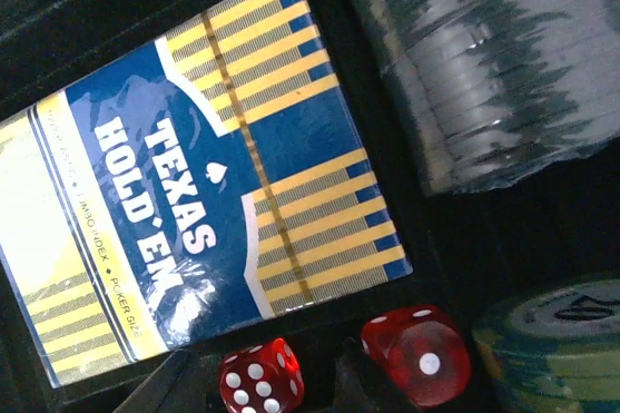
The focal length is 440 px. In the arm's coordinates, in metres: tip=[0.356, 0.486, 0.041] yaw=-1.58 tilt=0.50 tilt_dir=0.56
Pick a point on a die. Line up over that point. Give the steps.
Die: at (258, 382)
Spot straight below the gripper: (272, 366)
Gap right in the picture ≈ -0.003 m
Gap up in the picture ≈ -0.003 m
Picture right, in the arm's axes = (cos(yaw), sin(yaw)) = (cos(-1.58), sin(-1.58)) = (-0.009, -1.000)
Picture up, in the arm's axes = (-sin(yaw), cos(yaw)) = (1.000, -0.009)
Move = gap right × picture right + gap up × picture up = -0.003 × (-0.009, -1.000) + (-0.003) × (1.000, -0.009) = (-0.003, 0.003) m
Target = tip + move = (0.356, 0.486) + (-0.003, 0.003) = (0.353, 0.489) m
Length of the move = √((-0.003)² + 0.003²) = 0.004 m
Lined up already (within 0.02 m)? 0.004 < 0.02, so yes
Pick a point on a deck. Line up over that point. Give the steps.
Deck: at (186, 173)
Spot straight below the gripper: (272, 366)
Gap right in the picture ≈ -0.016 m
Gap up in the picture ≈ 0.043 m
Picture right, in the arm's axes = (cos(yaw), sin(yaw)) = (cos(-1.58), sin(-1.58)) = (-0.009, -1.000)
Picture up, in the arm's axes = (-sin(yaw), cos(yaw)) = (1.000, -0.009)
Move = gap right × picture right + gap up × picture up = -0.016 × (-0.009, -1.000) + 0.043 × (1.000, -0.009) = (0.043, 0.016) m
Target = tip + move = (0.356, 0.486) + (0.043, 0.016) = (0.399, 0.502) m
Length of the move = √(0.043² + 0.016²) = 0.046 m
Lined up already (within 0.02 m)? 0.046 ≥ 0.02, so no
